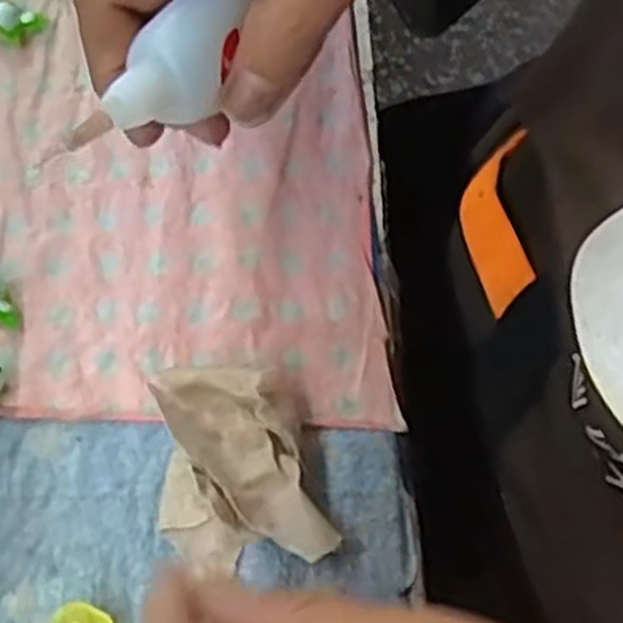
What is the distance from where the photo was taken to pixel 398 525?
0.33 m

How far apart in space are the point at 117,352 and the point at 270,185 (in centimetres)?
9.7

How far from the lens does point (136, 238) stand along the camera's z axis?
36.4cm

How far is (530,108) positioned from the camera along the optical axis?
33.0 centimetres

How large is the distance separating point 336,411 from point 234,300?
5.9 cm

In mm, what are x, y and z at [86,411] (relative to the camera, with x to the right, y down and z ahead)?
(-86, 38, 339)

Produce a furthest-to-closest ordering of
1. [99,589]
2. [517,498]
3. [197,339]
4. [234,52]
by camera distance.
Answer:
[517,498] > [197,339] > [99,589] > [234,52]

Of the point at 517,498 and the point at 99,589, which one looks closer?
the point at 99,589

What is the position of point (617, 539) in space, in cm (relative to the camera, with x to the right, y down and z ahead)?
(11.7, 8.7, 36.5)

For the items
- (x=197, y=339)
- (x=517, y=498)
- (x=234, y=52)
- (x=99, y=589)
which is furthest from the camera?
(x=517, y=498)

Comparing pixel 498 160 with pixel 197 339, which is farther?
pixel 498 160

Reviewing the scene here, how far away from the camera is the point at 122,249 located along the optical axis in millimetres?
363

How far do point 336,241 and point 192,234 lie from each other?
0.06 m

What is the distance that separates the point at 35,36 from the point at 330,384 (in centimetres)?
20.4

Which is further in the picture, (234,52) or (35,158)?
(35,158)

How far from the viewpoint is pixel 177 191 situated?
37.0 cm

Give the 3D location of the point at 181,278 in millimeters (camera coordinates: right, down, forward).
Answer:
(-53, -13, 358)

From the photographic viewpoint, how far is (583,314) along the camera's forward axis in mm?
304

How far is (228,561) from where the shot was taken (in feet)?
1.05

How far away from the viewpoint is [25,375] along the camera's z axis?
1.120ft

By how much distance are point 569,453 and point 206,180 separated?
0.602ft

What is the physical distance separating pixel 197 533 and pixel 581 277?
0.16m

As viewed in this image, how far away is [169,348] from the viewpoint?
1.133 ft
